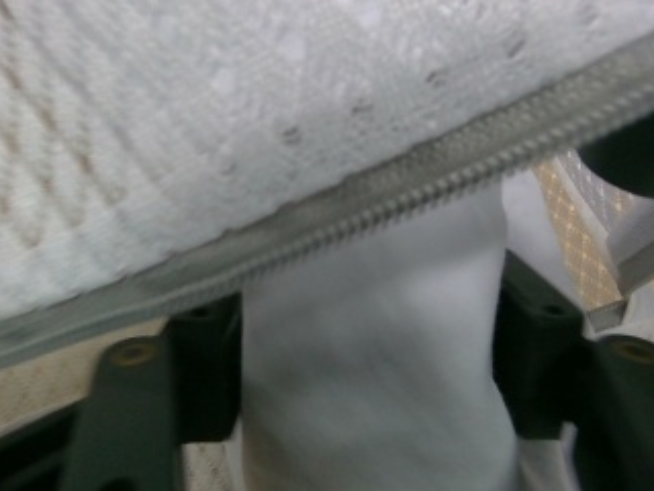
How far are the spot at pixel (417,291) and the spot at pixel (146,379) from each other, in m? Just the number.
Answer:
0.044
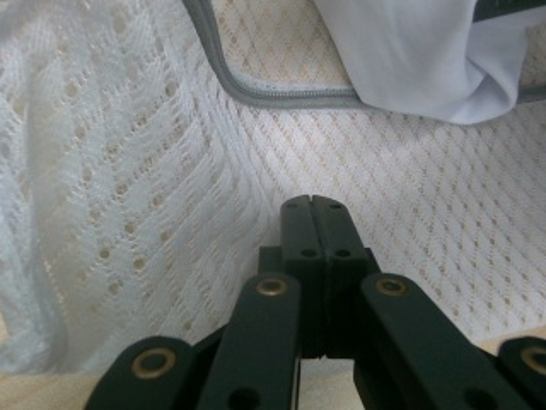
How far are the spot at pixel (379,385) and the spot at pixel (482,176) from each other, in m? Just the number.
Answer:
0.105
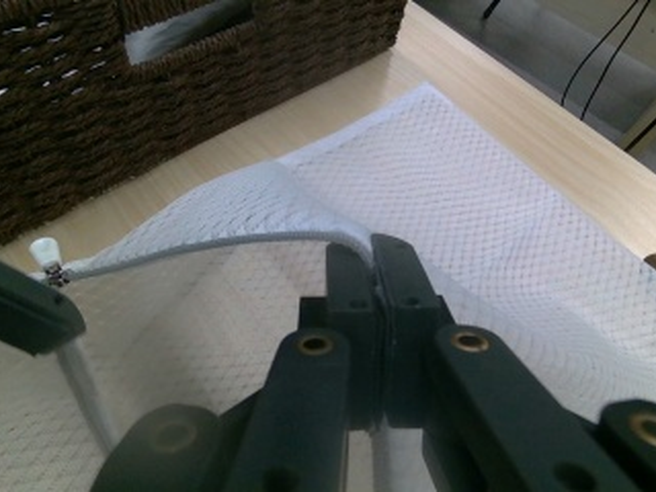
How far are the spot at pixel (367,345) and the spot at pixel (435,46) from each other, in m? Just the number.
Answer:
0.376
